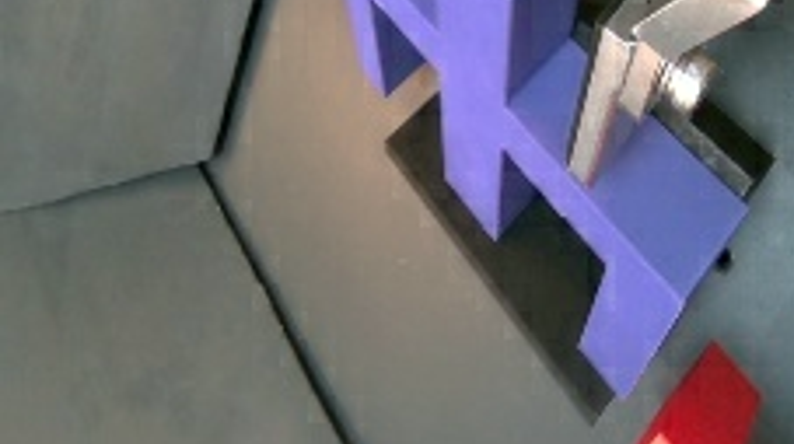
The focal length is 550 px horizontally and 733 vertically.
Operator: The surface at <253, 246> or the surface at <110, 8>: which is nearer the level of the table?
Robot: the surface at <253, 246>
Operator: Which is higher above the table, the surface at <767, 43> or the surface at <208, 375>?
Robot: the surface at <208, 375>
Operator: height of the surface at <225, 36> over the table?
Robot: roughly 1.9 centimetres
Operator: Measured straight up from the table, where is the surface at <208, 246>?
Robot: roughly 1.7 centimetres
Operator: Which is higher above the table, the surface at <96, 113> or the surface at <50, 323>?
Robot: the surface at <50, 323>
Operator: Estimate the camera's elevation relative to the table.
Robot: roughly 21.6 centimetres
